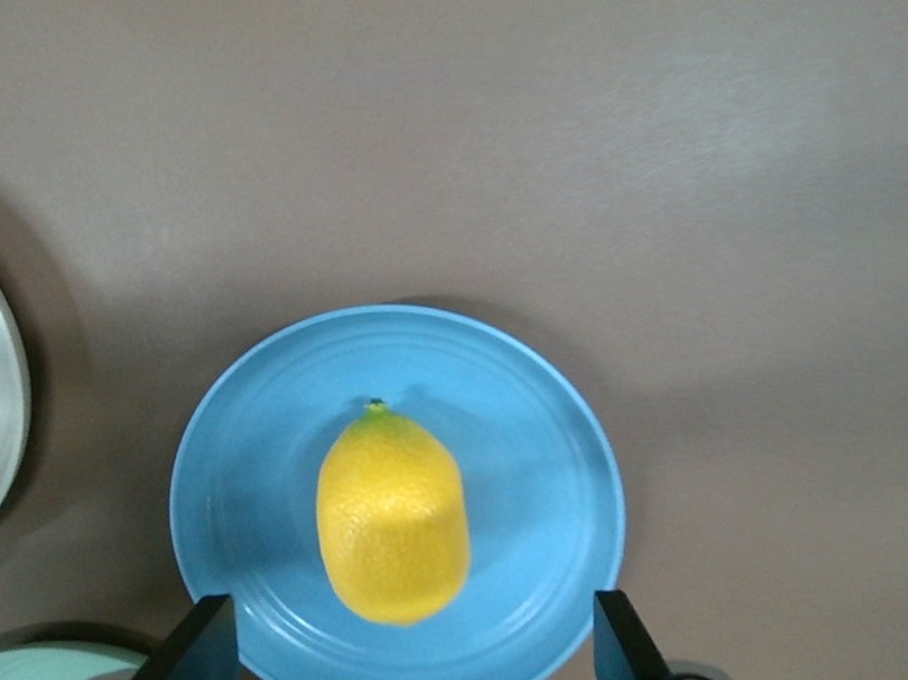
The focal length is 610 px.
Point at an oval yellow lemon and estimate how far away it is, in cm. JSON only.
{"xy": [393, 517], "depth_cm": 22.1}
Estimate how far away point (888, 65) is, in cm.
24.0
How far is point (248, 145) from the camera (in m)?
0.254
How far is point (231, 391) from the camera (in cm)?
25.6
